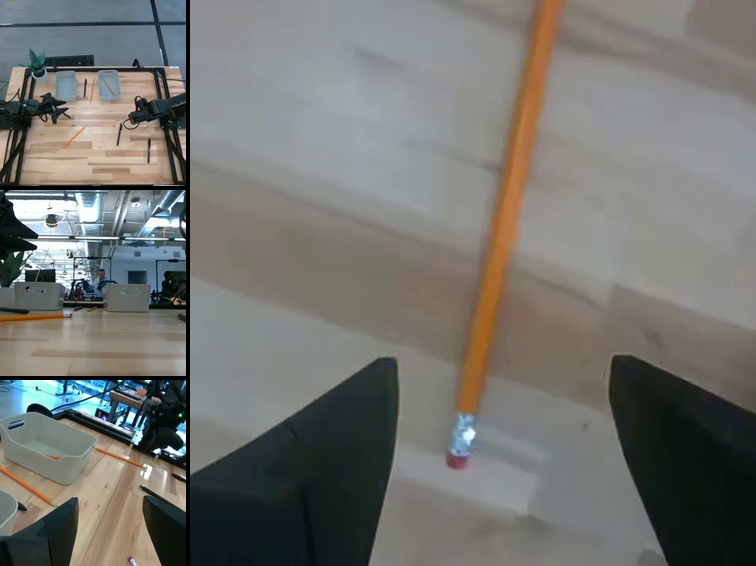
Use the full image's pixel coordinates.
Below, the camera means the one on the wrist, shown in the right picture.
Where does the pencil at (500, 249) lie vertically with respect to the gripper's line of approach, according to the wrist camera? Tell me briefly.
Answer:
Around 0.8 centimeters up, I think.
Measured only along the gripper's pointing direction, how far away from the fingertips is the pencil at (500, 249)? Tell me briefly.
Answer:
Around 6.7 centimeters to go.
